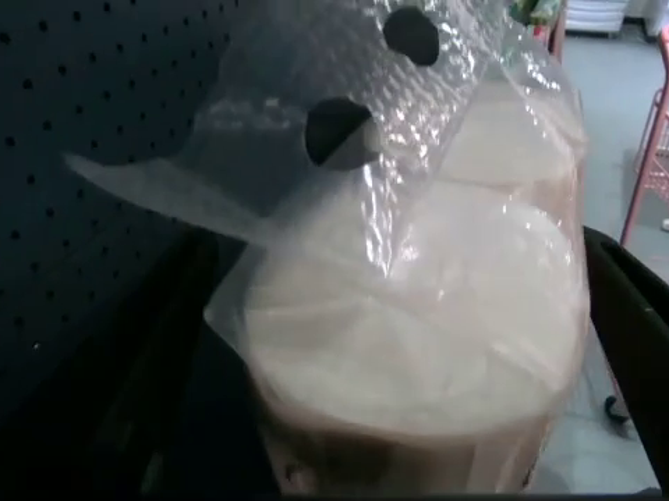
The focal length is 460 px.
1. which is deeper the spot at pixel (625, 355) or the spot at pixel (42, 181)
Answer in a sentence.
The spot at pixel (42, 181) is more distant.
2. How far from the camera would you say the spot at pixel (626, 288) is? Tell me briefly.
9.7 centimeters from the camera.
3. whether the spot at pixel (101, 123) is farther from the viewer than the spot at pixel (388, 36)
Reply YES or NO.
YES
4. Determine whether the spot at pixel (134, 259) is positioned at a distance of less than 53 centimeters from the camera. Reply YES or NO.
YES
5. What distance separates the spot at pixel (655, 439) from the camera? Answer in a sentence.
The depth is 8.6 centimeters.
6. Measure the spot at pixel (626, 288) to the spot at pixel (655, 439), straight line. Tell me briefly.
About 3.1 centimeters, straight-line.
